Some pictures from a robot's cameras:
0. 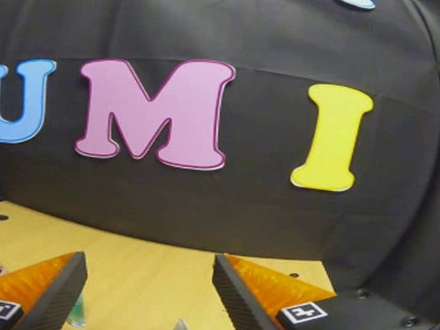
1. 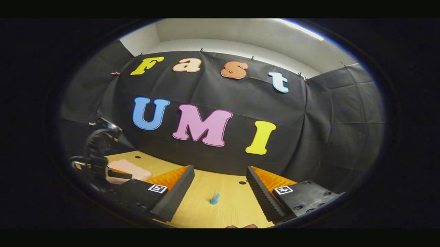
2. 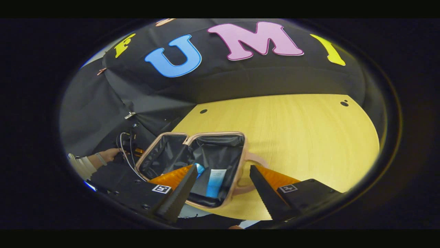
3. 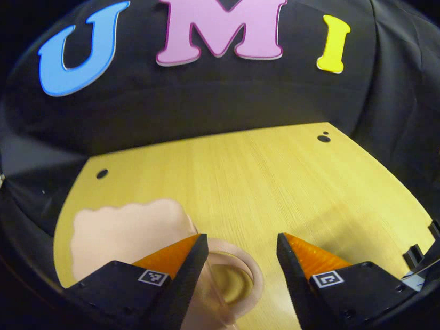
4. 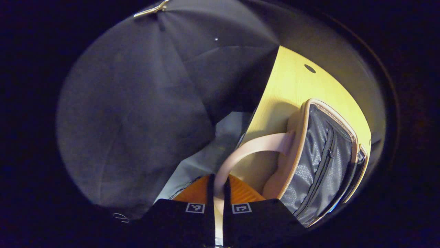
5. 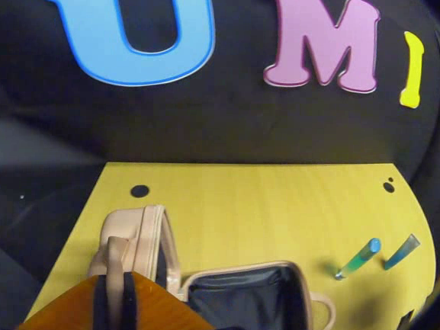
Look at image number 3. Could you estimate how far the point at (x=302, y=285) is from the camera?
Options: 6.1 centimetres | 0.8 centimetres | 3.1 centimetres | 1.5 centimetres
6.1 centimetres
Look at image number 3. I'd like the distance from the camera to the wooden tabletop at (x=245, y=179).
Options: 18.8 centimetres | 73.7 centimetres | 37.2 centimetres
37.2 centimetres
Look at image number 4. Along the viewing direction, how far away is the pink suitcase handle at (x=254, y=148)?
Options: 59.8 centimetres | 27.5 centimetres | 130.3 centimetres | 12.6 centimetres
12.6 centimetres
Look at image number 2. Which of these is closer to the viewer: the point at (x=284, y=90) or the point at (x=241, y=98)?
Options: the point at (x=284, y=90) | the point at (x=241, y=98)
the point at (x=284, y=90)
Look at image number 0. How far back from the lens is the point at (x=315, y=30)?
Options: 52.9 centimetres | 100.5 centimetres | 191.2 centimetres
52.9 centimetres
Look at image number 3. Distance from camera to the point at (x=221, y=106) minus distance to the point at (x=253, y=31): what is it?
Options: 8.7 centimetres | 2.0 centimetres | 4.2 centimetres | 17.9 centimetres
17.9 centimetres
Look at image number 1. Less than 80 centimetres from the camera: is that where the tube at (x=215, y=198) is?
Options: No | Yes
Yes
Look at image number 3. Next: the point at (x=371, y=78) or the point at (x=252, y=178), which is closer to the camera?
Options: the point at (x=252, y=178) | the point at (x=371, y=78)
the point at (x=252, y=178)
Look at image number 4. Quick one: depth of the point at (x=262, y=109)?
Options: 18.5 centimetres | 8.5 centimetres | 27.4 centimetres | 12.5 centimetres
18.5 centimetres
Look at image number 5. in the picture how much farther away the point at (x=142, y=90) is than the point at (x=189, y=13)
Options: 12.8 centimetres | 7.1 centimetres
12.8 centimetres
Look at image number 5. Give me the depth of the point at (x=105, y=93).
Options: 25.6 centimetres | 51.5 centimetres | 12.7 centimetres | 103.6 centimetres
51.5 centimetres
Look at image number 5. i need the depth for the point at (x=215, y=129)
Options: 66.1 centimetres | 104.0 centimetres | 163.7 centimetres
66.1 centimetres
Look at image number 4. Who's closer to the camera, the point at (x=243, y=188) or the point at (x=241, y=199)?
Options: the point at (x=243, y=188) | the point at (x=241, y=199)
the point at (x=241, y=199)
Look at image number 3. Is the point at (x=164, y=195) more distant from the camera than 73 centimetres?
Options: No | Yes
No
